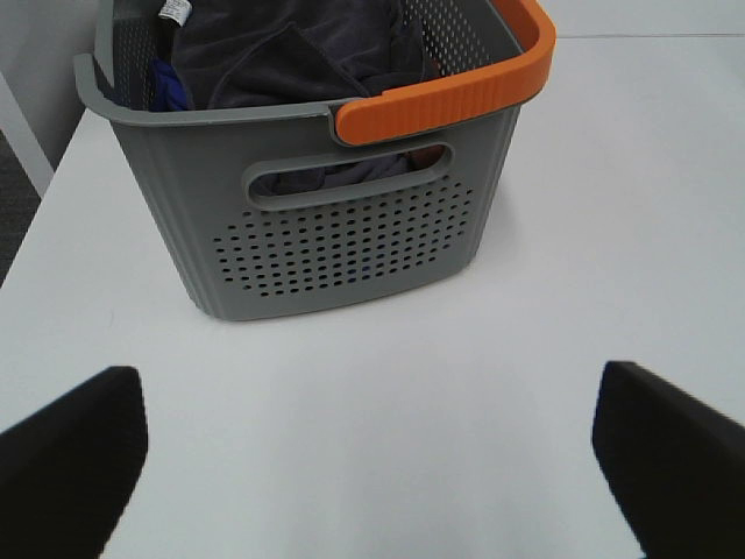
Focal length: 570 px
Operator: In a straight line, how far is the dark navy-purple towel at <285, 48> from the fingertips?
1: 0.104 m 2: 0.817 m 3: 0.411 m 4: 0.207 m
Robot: 3
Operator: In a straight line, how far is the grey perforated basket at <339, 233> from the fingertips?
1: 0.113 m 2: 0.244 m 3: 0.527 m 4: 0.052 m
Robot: 2
